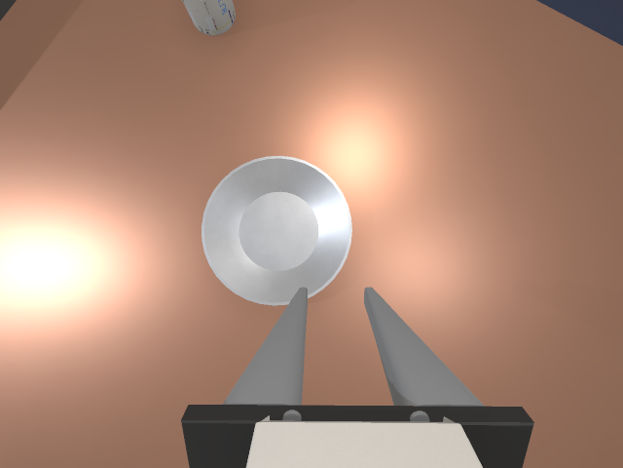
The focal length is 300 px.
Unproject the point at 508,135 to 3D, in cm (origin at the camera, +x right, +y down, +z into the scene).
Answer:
(23.3, -11.7, 35.6)

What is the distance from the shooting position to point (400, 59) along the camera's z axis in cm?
36.5

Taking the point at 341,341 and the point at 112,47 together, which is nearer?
the point at 341,341

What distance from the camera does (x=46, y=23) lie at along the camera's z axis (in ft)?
1.21

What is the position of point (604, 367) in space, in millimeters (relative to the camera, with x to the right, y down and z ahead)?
(319, 145, 327)

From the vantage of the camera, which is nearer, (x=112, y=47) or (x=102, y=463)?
(x=102, y=463)

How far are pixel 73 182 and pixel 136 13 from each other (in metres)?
0.22

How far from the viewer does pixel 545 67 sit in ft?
1.20

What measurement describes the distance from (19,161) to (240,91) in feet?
0.88

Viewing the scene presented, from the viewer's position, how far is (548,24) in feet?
1.22

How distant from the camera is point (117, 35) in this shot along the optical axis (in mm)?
367

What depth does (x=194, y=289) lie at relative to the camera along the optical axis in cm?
33.5

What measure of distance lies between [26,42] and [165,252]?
313 mm

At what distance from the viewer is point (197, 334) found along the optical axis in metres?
0.33

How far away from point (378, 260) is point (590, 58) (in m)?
0.36

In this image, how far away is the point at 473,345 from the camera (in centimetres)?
32.9

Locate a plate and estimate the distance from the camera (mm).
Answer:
(276, 229), 338 mm
